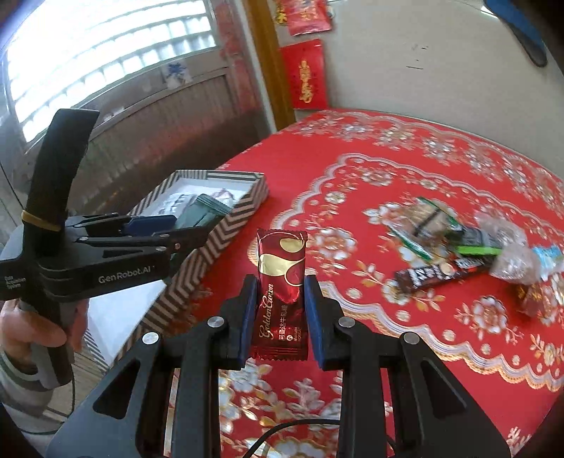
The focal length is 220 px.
more distant: point (428, 145) or point (339, 127) - Point (339, 127)
more distant: point (183, 112) or point (387, 183) - Point (183, 112)
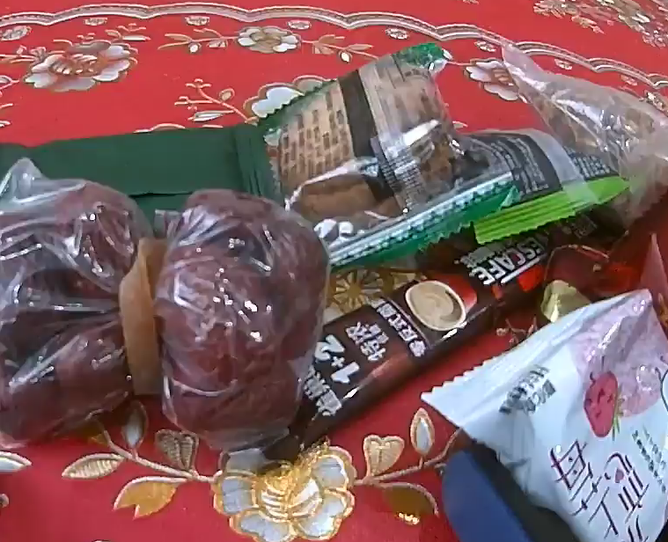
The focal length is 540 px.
more distant: point (629, 69) or point (136, 348) - Point (629, 69)
more distant: point (545, 387) or point (385, 106) - Point (385, 106)
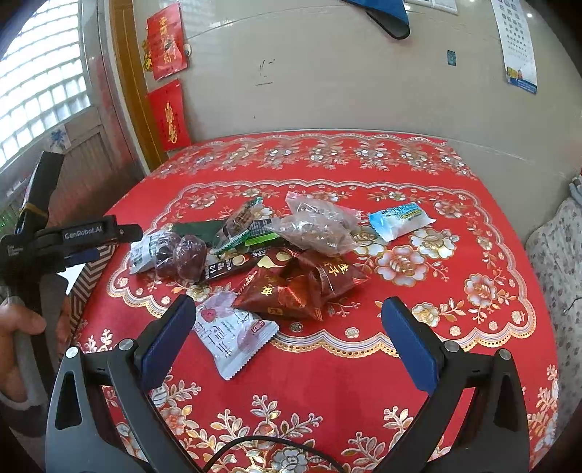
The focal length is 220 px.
more distant: point (351, 142) or point (226, 183) - Point (351, 142)
more distant: point (138, 209) or point (410, 198) - Point (138, 209)
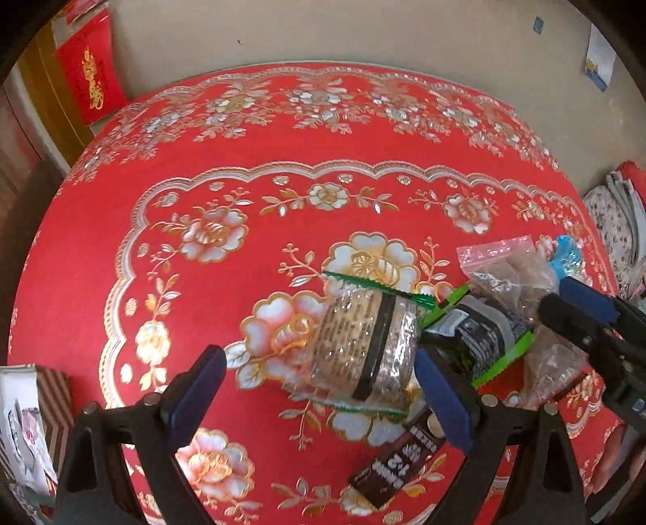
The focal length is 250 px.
more distant: point (308, 345) or point (363, 215) - Point (363, 215)
more distant: point (182, 99) or point (441, 363) - Point (182, 99)
